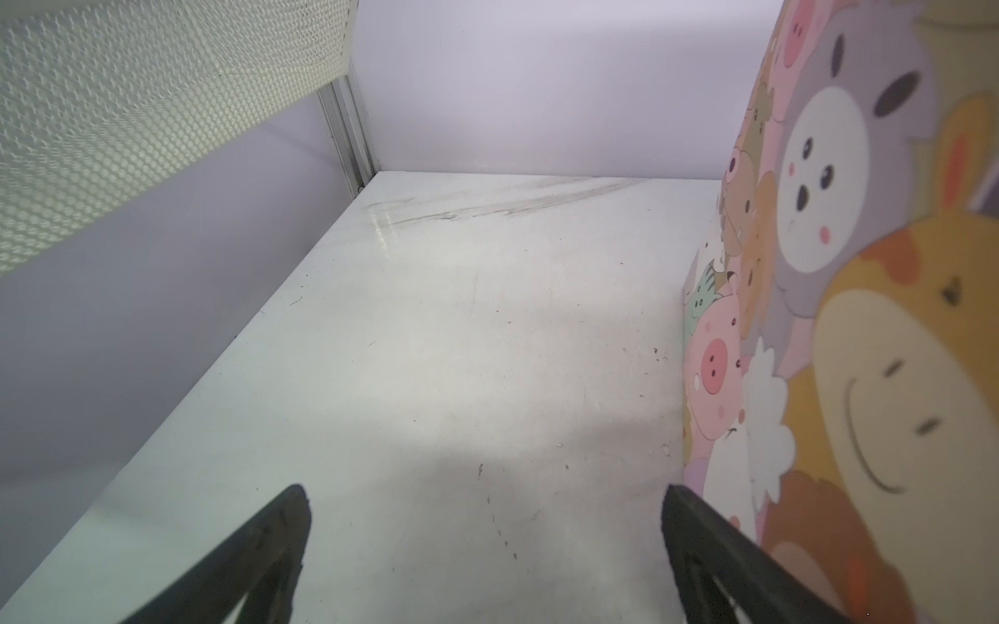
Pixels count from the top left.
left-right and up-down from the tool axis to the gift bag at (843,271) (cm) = 7.6 right and 6.0 up
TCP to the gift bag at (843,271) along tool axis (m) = 0.009
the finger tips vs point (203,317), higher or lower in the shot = lower
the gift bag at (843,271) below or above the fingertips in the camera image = above
